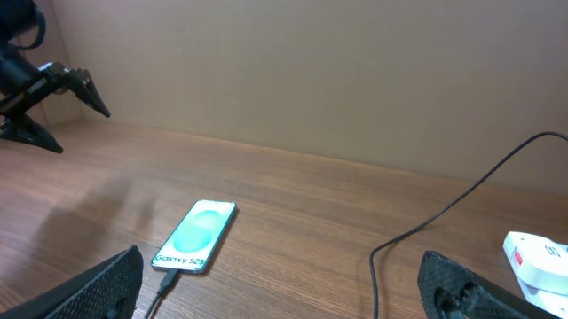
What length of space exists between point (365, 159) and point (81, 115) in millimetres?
920

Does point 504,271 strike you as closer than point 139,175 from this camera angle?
Yes

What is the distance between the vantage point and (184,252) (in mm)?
360

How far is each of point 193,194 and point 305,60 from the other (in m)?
0.346

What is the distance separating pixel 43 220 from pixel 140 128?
44.6cm

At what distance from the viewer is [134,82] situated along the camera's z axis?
81.2 centimetres

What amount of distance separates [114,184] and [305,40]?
0.461 meters

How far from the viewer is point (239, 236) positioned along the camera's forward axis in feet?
1.310

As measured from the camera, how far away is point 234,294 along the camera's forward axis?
311mm

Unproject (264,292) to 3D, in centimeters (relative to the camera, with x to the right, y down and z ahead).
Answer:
(-1.8, 14.7, 31.4)

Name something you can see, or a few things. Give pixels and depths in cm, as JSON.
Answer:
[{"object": "wall", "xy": [311, 71], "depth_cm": 59.7}]

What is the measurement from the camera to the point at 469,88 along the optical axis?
0.495 m

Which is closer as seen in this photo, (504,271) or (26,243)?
(504,271)

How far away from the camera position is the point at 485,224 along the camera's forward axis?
1.389 ft

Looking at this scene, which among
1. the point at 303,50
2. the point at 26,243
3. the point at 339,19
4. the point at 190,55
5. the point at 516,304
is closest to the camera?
the point at 516,304

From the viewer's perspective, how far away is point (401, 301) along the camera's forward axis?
30.2cm

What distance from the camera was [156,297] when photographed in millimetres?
308

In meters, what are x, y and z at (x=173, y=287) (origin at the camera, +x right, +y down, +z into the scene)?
(-0.120, 0.144, 0.319)
